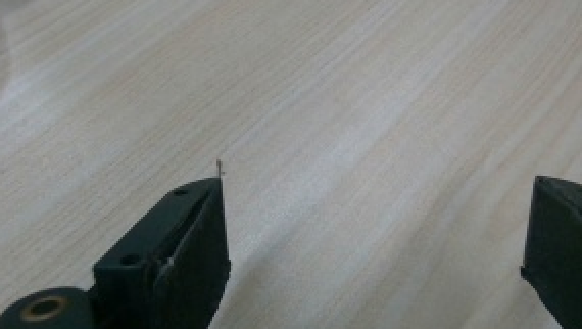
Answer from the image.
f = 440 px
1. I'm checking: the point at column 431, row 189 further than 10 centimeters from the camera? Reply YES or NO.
YES
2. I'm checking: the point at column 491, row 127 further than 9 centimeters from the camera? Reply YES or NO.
YES
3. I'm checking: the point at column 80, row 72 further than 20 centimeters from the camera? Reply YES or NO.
NO
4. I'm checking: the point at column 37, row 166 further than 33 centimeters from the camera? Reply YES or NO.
NO
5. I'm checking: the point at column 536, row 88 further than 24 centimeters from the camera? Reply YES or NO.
NO
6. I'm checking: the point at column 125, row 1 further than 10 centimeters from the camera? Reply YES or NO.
YES
